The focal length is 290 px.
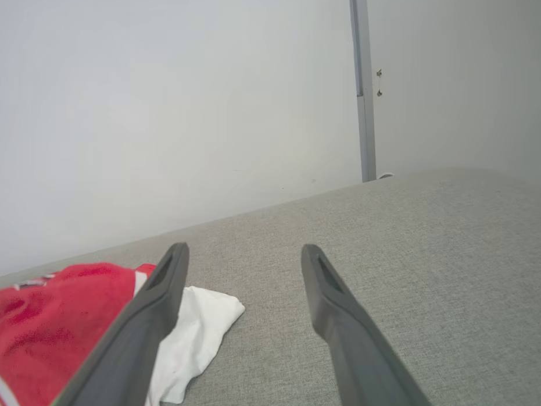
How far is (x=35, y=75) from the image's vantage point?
0.415 m

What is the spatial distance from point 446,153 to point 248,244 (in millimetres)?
549

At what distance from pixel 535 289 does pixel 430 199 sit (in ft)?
0.497

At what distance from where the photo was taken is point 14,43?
0.392 m

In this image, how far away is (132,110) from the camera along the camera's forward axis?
46.7cm

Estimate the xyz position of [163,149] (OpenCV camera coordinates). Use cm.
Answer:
(-19.3, -9.7, 50.3)

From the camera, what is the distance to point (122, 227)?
0.544 metres

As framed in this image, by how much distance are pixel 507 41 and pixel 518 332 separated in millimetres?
645

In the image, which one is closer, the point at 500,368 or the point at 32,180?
the point at 500,368

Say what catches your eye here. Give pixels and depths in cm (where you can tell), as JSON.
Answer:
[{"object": "garment", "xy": [45, 319]}, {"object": "white wall", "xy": [102, 110], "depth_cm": 45.6}]

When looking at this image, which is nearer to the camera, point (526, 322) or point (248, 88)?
point (526, 322)

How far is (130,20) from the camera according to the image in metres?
0.418

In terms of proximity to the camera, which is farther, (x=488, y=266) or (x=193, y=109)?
(x=193, y=109)

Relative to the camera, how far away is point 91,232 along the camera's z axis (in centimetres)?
53.6

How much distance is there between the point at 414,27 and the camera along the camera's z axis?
1.791ft

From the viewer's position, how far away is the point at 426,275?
0.815 feet

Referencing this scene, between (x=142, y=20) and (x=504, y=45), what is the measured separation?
0.684 metres

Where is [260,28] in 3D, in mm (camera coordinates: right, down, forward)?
(-17, -283, 462)
